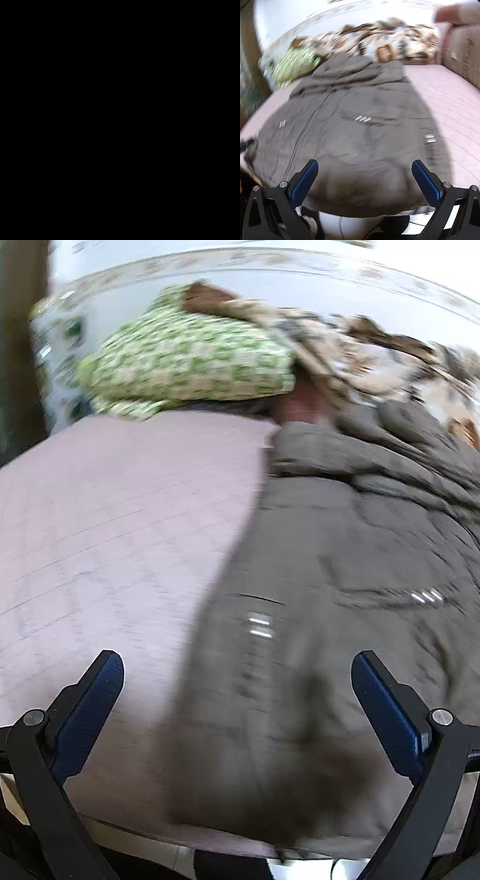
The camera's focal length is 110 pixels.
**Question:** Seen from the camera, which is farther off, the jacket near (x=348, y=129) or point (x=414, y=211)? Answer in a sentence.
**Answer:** In terms of distance to the camera, between the jacket near (x=348, y=129) and point (x=414, y=211) the larger belongs to the jacket near (x=348, y=129).

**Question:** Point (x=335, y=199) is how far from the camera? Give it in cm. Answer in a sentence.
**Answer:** Point (x=335, y=199) is at a depth of 11.7 cm.

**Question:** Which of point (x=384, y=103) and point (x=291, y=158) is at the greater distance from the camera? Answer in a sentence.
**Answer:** For point (x=384, y=103) versus point (x=291, y=158), the deeper object is point (x=384, y=103).

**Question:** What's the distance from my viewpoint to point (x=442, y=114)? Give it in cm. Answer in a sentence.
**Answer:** Looking through the camera, point (x=442, y=114) is about 22.1 cm away.

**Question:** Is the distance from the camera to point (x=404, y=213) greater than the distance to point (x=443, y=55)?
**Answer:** No.

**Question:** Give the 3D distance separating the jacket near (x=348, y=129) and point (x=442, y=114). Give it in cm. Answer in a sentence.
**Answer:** The distance of the jacket near (x=348, y=129) from point (x=442, y=114) is about 22.4 cm.

